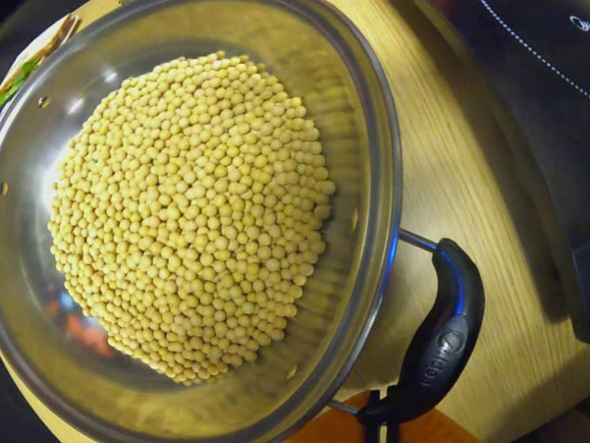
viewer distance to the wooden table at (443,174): 14.1 centimeters
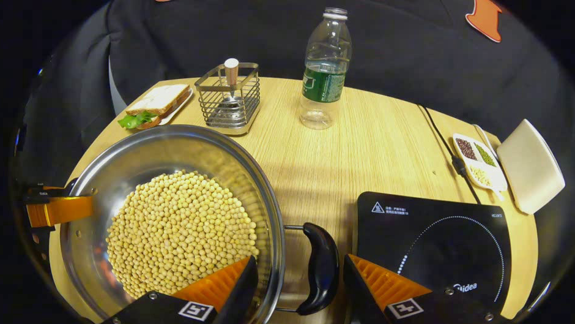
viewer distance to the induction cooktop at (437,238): 15.1 centimeters
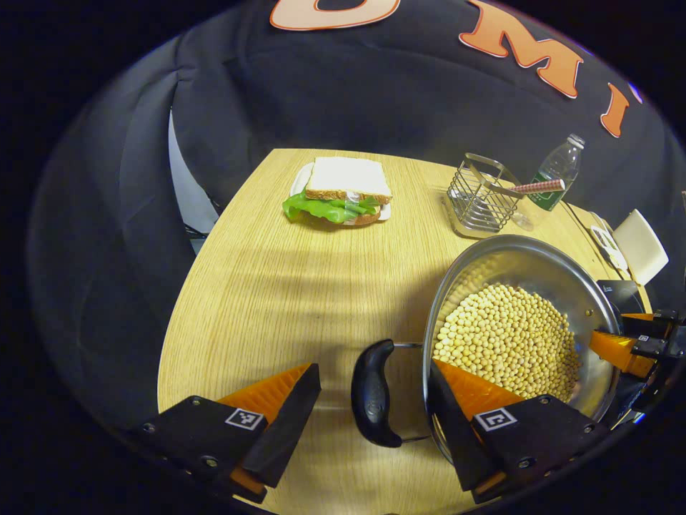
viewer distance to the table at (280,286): 20.5 centimeters
